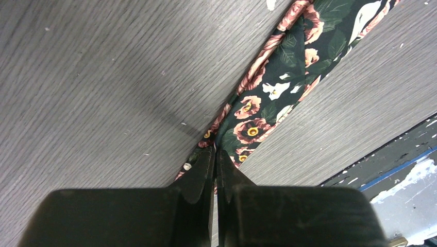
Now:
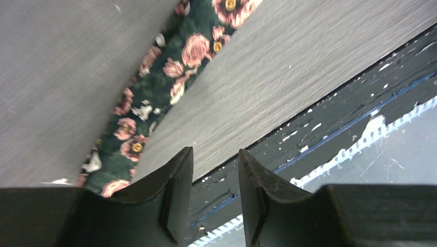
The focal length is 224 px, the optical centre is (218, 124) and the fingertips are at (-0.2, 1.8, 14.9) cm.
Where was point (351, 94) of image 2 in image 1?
[391, 151]
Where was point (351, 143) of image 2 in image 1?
[393, 185]
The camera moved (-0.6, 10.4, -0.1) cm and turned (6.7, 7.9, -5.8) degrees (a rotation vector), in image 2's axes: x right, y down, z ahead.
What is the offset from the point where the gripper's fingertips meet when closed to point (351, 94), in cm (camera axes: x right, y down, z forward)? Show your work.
In image 1: (391, 151)
Lens distortion: small
Corrected for the turn = (391, 151) rotated by (-6.7, -7.9, 5.8) degrees = (345, 189)
Shift in y = 189 - 94 = 95 px
Pixels from centre = 189 - 124 = 65 px
Depth = (focal length * move down - pixels from centre * move ahead) / shift = (224 * 10.4 - 65 * (-0.1)) / 95 = (2329.6 - (-6.5)) / 95 = 2336.1 / 95 = 24.6 cm
Right of the camera ~ 14.8 cm
Down from the camera ~ -3.3 cm
From the fingertips = (right, down, depth) - fingertips = (14.8, -3.3, 24.6) - (-0.2, 1.8, 14.9) = (15.0, -5.1, 9.7) cm
If I closed now, would that point be between the fingertips? no
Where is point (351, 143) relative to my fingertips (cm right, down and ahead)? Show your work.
In image 1: (393, 185)
Lens distortion: small
Corrected for the turn = (393, 185) rotated by (-6.7, -7.9, 5.8) degrees = (346, 223)
Shift in y = 223 - 143 = 80 px
Pixels from centre = 223 - 124 = 99 px
Depth = (focal length * move down - pixels from centre * move ahead) / shift = (224 * 10.4 - 99 * (-0.1)) / 80 = (2329.6 - (-9.9)) / 80 = 2339.5 / 80 = 29.2 cm
Right of the camera ~ 17.6 cm
Down from the camera ~ 2.5 cm
From the fingertips = (right, down, depth) - fingertips = (17.6, 2.5, 29.2) - (-0.2, 1.8, 14.9) = (17.8, 0.7, 14.3) cm
If I closed now, would that point be between the fingertips? no
